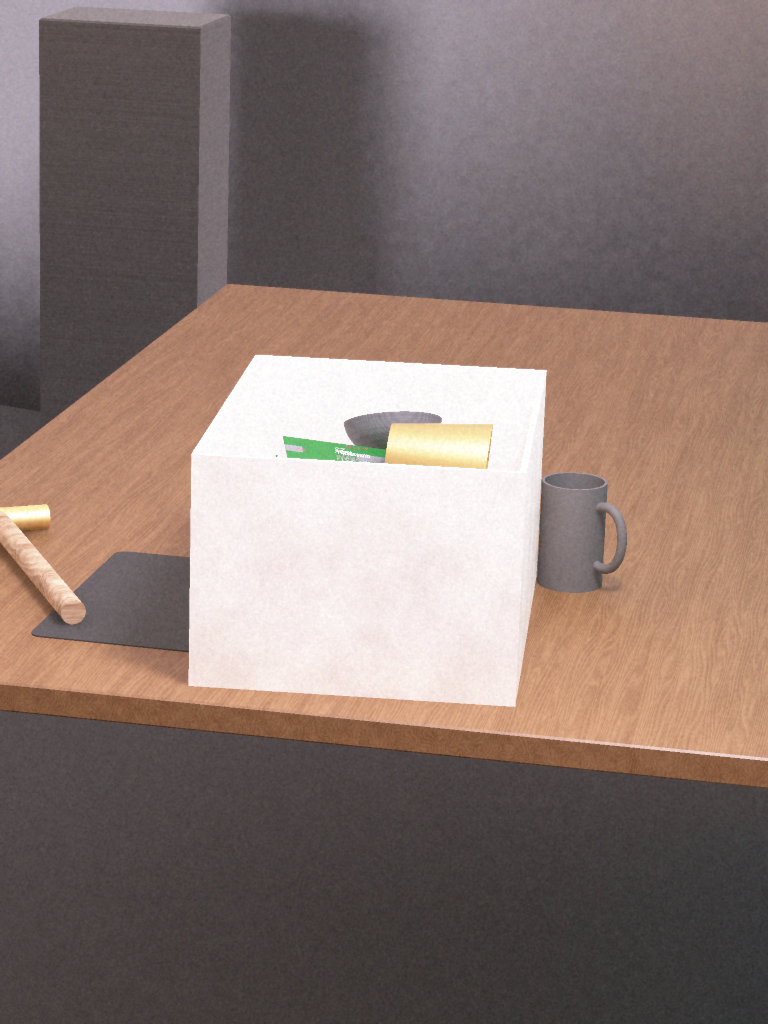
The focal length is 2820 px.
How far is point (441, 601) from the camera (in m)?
2.53
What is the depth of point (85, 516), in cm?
309.4
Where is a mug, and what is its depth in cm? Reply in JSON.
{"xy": [576, 533], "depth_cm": 286.7}
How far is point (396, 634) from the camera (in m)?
2.55
